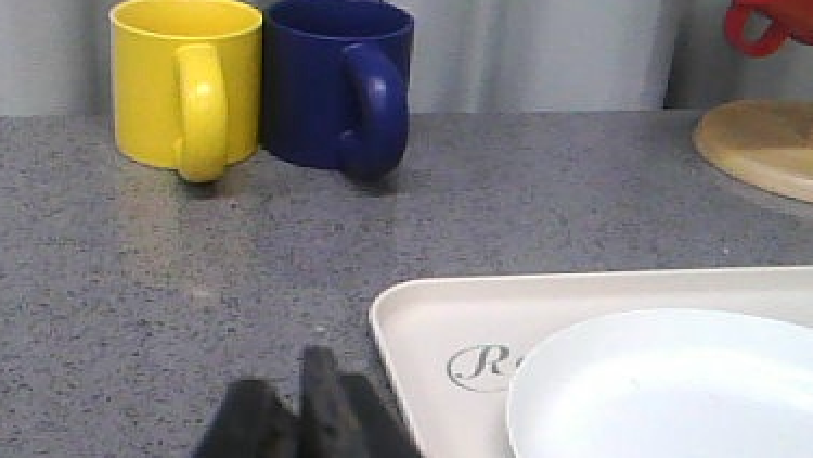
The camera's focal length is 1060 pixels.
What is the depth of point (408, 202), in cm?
59.5
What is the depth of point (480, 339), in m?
0.47
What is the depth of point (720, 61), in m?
0.74
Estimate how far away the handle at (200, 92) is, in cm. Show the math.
Real size ≈ 7.4 cm
Opposite edges: (200, 44), (200, 181)
Size in the image = 181 - 44 = 137 px
Depth = focal length × real size / size in the image = 1060 × 7.4 / 137 = 57.3 cm
